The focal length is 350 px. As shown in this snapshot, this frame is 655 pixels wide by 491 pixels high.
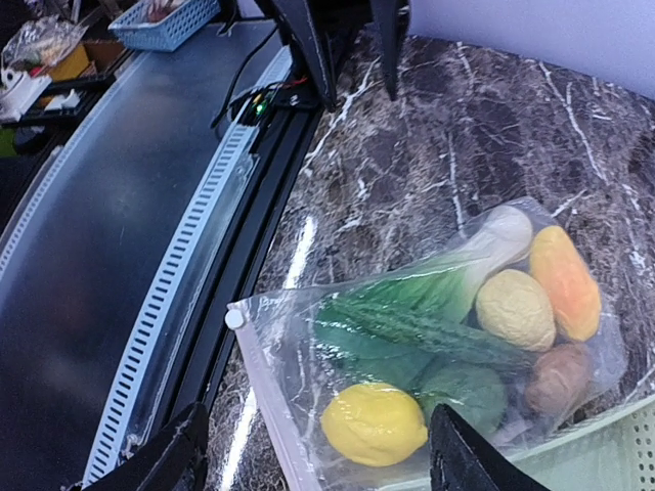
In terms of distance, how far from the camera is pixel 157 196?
44.4cm

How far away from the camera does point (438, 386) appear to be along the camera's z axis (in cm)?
25.6

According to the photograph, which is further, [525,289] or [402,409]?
[525,289]

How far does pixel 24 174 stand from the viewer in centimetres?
54.1

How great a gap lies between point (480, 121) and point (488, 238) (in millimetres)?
234

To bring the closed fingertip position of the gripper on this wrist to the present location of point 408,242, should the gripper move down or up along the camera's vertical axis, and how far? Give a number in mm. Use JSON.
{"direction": "up", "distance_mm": 56}

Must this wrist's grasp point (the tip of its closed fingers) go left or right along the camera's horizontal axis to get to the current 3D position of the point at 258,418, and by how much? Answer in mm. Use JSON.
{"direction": "left", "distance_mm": 57}

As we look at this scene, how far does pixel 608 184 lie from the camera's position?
1.209ft

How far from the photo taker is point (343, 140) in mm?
449

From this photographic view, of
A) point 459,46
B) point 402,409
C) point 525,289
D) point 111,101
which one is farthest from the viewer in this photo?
point 111,101

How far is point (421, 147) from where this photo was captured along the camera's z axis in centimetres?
42.8

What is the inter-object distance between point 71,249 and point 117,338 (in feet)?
0.581

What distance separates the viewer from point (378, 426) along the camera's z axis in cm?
23.2

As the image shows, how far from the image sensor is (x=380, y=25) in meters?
0.140

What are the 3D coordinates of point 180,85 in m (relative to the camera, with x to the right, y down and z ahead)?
(-0.252, -0.295, 0.564)

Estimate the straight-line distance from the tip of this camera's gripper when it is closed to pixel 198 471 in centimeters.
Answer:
3.8

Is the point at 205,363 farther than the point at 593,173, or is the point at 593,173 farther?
the point at 593,173

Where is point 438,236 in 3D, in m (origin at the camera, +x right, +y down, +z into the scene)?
(0.132, -0.010, 0.369)

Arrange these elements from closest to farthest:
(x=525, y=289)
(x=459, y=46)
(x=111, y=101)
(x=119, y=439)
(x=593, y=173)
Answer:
1. (x=525, y=289)
2. (x=119, y=439)
3. (x=593, y=173)
4. (x=459, y=46)
5. (x=111, y=101)

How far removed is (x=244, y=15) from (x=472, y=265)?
716 mm

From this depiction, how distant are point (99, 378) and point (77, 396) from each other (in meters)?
0.044

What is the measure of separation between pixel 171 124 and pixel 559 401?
24.25 inches

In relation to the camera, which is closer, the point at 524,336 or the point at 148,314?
the point at 524,336

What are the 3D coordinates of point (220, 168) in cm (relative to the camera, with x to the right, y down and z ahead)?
(-13.1, -10.5, 45.1)

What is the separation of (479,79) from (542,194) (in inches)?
9.20

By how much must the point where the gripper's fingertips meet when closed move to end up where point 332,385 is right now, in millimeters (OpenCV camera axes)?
(13, 79, 220)

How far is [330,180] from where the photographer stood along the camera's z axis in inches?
16.55
